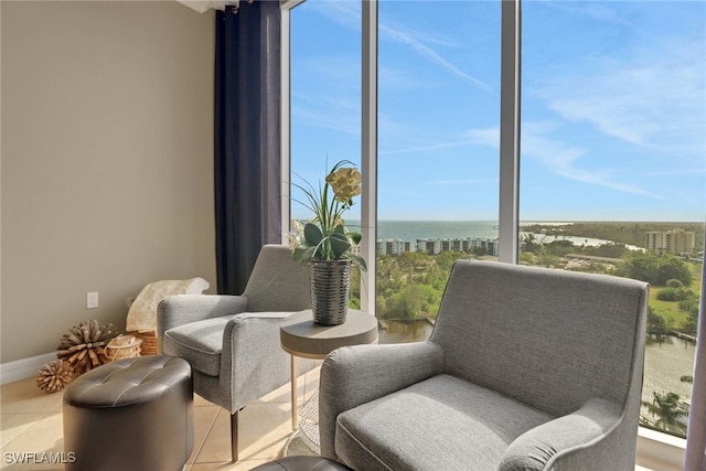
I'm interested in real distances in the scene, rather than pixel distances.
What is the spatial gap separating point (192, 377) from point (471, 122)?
1.90m

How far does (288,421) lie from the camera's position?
2043 mm

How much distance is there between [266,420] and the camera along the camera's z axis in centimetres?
205

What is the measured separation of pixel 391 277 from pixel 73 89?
2482mm

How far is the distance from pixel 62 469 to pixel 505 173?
2414 millimetres

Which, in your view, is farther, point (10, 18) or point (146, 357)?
point (10, 18)

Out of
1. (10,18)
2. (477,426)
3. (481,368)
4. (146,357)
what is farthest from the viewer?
(10,18)

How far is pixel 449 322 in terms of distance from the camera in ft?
5.24

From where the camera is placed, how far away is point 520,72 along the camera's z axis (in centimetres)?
192

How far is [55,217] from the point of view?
101 inches

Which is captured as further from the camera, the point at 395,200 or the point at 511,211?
the point at 395,200

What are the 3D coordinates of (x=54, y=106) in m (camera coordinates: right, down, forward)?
(-1.96, -0.85, 2.54)

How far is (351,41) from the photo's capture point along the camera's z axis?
2.66 metres

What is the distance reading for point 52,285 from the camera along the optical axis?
8.45ft

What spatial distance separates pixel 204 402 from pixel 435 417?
63.9 inches

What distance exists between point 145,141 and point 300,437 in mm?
2429

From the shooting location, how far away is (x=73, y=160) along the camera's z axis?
2627 millimetres

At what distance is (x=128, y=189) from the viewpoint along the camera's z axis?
290cm

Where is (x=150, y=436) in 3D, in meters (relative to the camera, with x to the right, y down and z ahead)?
(-0.74, 0.74, 1.42)

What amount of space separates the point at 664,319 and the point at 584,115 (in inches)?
37.6

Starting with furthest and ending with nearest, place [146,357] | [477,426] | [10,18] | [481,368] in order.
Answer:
[10,18] > [146,357] > [481,368] > [477,426]

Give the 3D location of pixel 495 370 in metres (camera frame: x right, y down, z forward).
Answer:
(0.52, 0.49, 1.41)

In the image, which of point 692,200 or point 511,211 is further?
point 511,211
